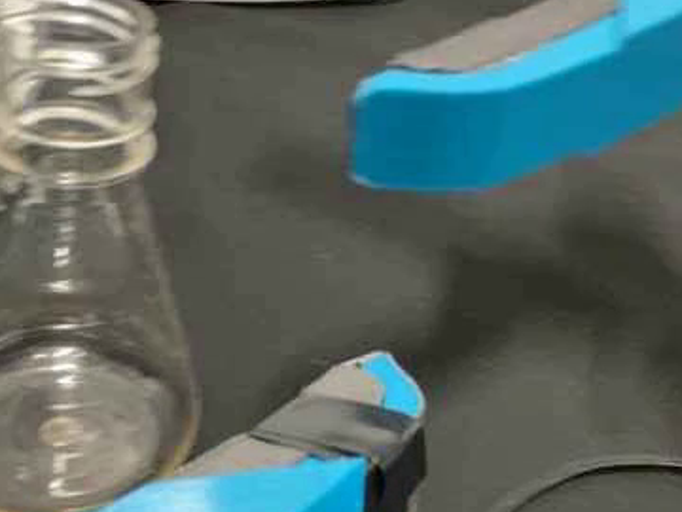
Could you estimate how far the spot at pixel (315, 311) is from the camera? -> Approx. 33.2 cm.
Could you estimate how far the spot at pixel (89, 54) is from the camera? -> Approx. 18.0 cm.
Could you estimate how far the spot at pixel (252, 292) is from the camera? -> Approx. 33.3 cm.
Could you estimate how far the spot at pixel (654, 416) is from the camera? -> Approx. 32.8 cm.
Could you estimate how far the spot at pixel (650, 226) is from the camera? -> Approx. 45.1 cm.
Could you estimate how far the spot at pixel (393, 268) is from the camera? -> Approx. 37.0 cm.
